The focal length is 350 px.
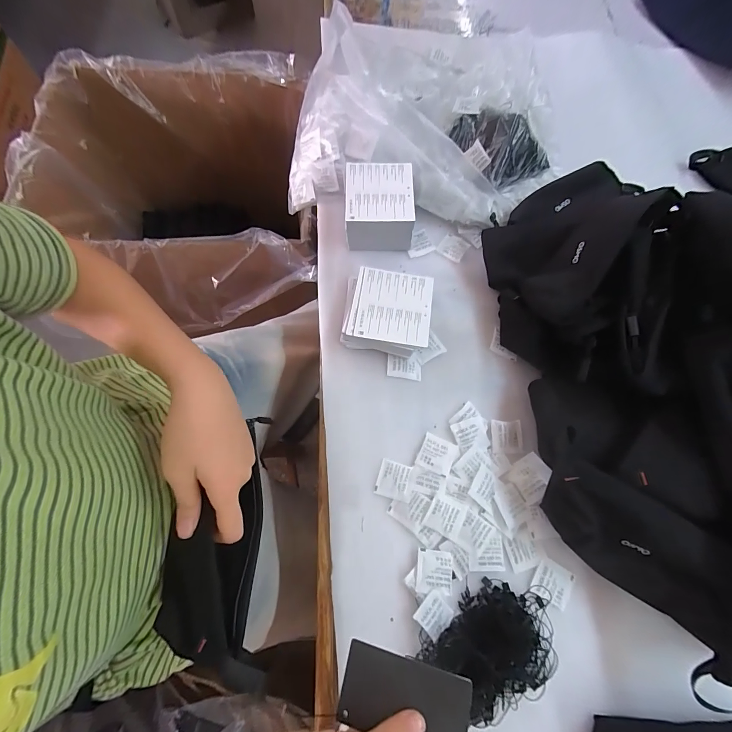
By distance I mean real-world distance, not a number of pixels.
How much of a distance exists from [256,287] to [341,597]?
0.59 meters

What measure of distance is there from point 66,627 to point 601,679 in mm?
477

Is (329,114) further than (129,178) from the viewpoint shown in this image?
No

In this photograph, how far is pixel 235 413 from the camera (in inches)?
11.82

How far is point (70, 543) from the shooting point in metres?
0.23

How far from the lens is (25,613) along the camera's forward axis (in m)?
0.19

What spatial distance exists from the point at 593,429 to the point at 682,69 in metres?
0.77

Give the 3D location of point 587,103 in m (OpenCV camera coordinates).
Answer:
(0.420, -0.497, 0.656)

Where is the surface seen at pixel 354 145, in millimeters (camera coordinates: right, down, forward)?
(-16, -313, 490)

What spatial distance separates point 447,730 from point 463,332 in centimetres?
38.1

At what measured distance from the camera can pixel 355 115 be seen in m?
0.47

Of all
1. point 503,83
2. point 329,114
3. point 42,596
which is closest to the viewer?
point 42,596

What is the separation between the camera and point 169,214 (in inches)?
45.59

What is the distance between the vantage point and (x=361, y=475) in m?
0.39

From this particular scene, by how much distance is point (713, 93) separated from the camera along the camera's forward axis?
0.66 m

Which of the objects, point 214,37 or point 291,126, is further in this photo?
point 214,37

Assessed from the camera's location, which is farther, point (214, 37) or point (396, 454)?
point (214, 37)

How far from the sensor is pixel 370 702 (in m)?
0.25

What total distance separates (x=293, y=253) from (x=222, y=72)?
1.904ft

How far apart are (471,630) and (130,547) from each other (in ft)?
1.05

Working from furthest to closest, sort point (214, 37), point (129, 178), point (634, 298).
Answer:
point (214, 37) → point (129, 178) → point (634, 298)

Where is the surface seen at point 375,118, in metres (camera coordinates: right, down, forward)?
(0.013, -0.330, 0.462)

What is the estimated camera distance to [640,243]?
369 millimetres
